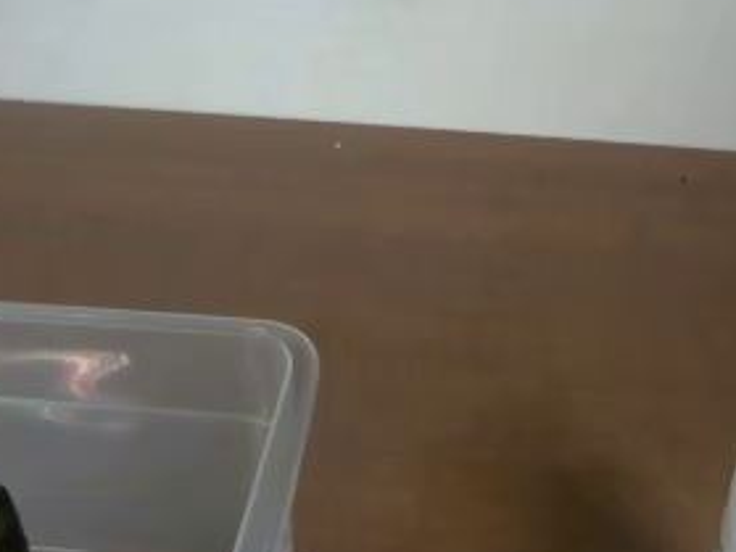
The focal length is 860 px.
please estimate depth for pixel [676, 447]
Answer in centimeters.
Depth: 34.7 cm.
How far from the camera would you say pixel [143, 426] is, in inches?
10.6 in, roughly.
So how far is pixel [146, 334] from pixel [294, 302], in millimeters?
About 188 mm.
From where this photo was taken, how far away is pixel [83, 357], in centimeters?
The depth is 26.0 cm.
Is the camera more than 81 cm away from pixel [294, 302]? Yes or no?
No.
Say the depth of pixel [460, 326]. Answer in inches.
Looks like 16.6 in.
